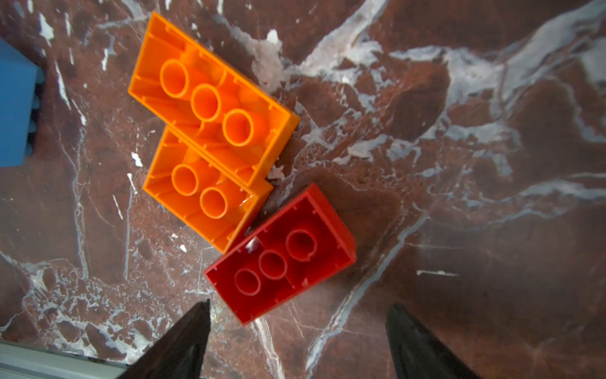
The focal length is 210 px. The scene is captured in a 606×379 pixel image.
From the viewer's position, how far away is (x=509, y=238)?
89mm

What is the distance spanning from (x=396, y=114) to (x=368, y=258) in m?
0.063

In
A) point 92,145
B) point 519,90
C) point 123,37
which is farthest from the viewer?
point 92,145

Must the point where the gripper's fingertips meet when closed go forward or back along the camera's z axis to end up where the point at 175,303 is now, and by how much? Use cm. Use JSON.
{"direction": "forward", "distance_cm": 4.9}

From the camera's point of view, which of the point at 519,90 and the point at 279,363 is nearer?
the point at 519,90

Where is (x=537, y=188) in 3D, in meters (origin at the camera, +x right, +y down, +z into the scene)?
(0.095, -0.001, 0.083)

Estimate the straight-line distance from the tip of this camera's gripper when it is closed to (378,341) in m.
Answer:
0.056

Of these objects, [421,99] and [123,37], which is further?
[123,37]

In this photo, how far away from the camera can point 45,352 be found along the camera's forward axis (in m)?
0.204

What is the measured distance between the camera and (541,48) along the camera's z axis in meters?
0.074

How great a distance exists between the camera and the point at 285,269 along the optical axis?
0.304 feet

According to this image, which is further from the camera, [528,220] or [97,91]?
[97,91]

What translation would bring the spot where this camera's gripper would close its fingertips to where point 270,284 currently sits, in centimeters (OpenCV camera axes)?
(-1.0, -0.9, 0.7)

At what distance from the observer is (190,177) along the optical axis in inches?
3.76

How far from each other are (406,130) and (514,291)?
8.1 cm

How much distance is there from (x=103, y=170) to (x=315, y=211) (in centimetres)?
13.6

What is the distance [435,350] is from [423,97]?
0.274 feet

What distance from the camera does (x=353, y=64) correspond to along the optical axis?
3.48 inches

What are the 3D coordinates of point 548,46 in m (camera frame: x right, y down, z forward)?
(0.088, -0.047, 0.074)

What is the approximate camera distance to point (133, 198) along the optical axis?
131 millimetres

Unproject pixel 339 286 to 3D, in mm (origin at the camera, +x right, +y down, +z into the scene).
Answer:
(24, 47, 112)

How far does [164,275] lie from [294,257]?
0.101 metres

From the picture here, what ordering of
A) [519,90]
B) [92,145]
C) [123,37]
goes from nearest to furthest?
[519,90], [123,37], [92,145]

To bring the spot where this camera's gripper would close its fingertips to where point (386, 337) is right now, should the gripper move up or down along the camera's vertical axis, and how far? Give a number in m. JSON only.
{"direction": "down", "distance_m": 0.022}

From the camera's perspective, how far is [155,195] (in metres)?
0.097

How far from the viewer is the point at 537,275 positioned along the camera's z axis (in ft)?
0.295
